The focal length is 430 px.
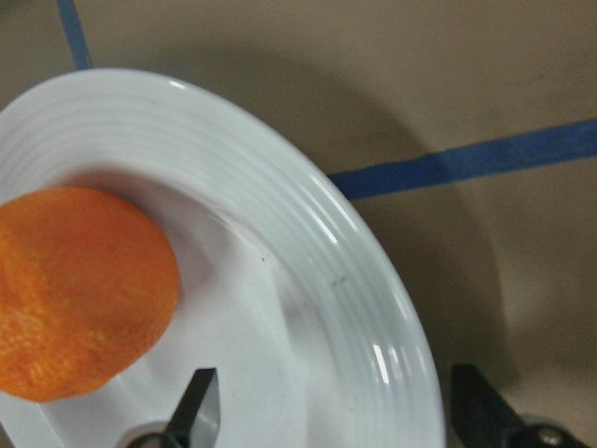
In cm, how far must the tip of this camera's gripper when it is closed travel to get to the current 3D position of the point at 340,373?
2.7

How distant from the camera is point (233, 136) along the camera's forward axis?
0.123m

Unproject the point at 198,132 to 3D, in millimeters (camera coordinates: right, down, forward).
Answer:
(-32, -27, 128)

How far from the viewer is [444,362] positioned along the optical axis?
147 millimetres

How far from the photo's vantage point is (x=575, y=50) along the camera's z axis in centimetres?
11.0

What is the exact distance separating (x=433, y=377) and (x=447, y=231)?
44 millimetres

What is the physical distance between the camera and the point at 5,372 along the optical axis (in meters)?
0.132

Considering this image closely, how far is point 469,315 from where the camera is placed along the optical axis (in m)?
0.139

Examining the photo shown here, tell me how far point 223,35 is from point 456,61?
8.0 centimetres

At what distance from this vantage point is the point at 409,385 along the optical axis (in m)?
0.123

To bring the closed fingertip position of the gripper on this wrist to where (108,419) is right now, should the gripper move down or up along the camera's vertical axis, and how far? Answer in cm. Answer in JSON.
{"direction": "down", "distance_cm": 3.6}

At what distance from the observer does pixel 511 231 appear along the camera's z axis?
5.03 inches

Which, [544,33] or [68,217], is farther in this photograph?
[68,217]

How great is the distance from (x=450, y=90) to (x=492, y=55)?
1.4cm

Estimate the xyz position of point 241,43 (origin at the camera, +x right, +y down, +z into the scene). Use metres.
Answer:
(-0.022, -0.061, 0.149)

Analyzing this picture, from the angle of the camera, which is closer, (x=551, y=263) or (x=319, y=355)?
(x=551, y=263)

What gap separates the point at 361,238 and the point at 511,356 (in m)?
0.067

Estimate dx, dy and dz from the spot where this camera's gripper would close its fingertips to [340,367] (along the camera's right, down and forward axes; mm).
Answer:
(0, -14, -25)

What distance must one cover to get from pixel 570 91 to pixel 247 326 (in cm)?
13.3

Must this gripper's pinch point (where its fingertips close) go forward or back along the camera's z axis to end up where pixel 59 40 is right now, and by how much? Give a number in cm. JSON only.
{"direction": "forward", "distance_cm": 2.4}

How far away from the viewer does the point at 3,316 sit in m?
0.125

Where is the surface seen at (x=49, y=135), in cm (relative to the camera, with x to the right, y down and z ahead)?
(-9.2, -3.1, 15.6)

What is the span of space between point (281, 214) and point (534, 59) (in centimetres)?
8.0

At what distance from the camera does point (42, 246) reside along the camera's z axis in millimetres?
130
